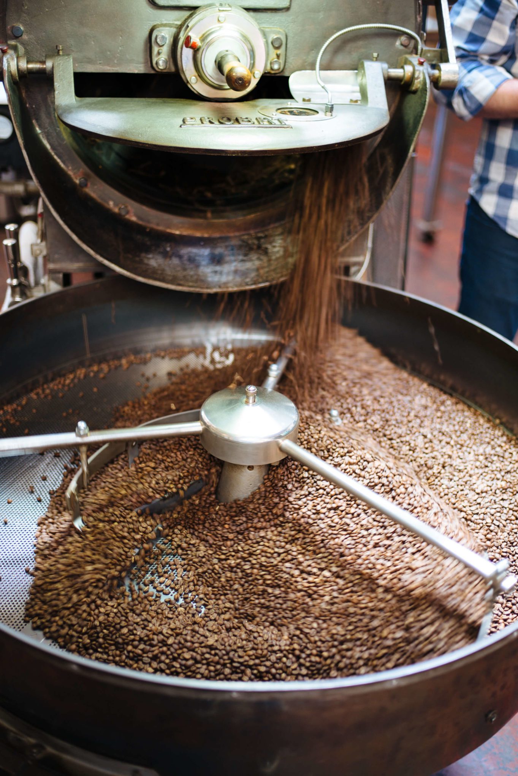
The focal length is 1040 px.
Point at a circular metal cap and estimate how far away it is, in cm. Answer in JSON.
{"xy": [247, 424], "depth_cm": 129.7}
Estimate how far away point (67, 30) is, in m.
1.278
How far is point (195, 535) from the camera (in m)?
1.320
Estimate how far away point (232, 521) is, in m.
1.329
